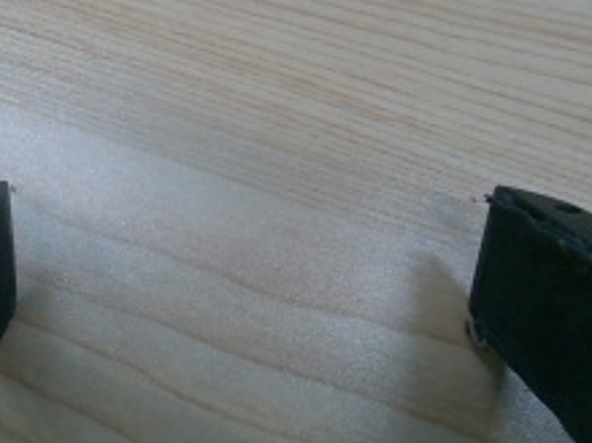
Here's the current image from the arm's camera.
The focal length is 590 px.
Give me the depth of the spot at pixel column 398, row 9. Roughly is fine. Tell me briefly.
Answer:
The depth of the spot at pixel column 398, row 9 is 5 inches.
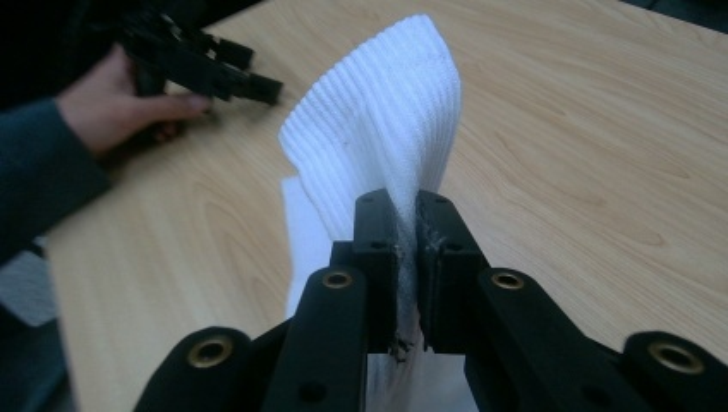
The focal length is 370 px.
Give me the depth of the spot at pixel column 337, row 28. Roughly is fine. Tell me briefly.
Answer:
The depth of the spot at pixel column 337, row 28 is 18 inches.
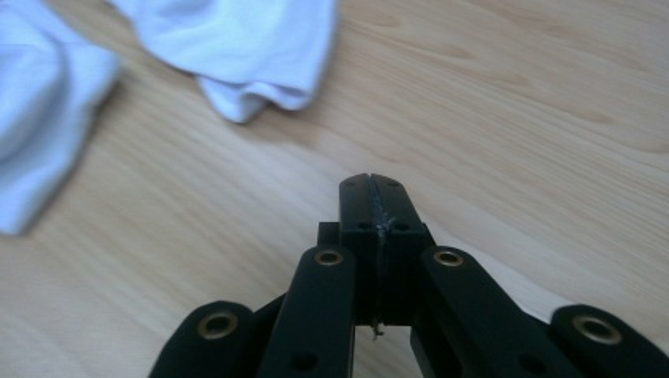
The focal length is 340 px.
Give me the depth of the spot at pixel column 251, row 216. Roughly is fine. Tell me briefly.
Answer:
The depth of the spot at pixel column 251, row 216 is 6 inches.
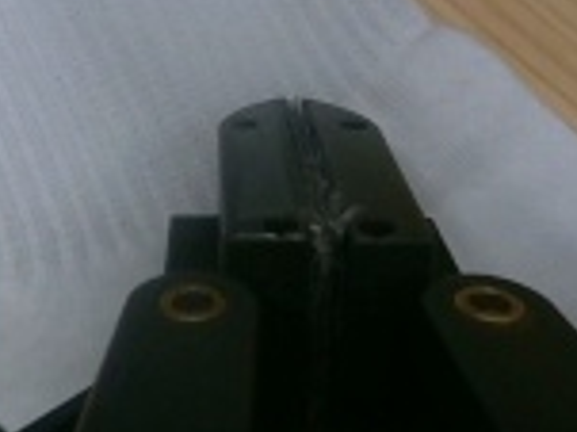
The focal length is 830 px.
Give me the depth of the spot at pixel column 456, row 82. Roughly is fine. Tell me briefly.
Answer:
The depth of the spot at pixel column 456, row 82 is 5 inches.
